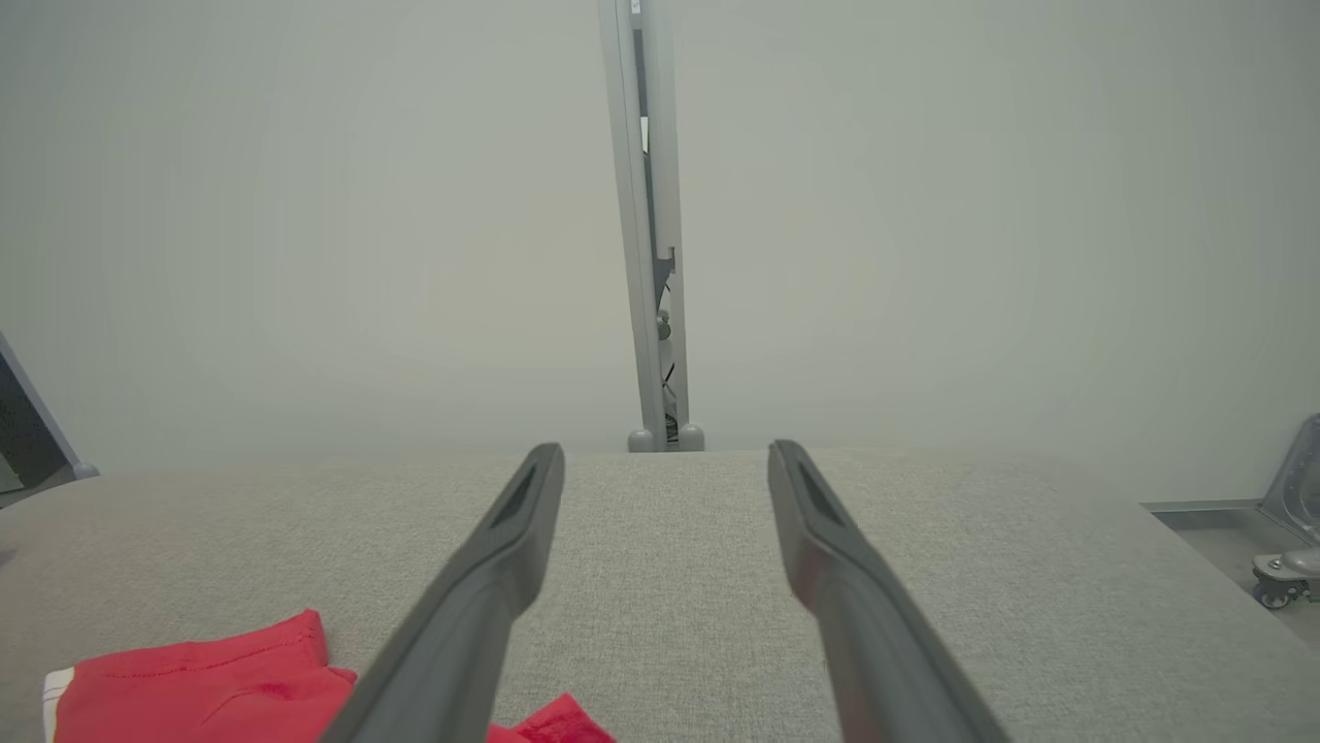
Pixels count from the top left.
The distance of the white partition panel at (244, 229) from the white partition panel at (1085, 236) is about 1085 mm.
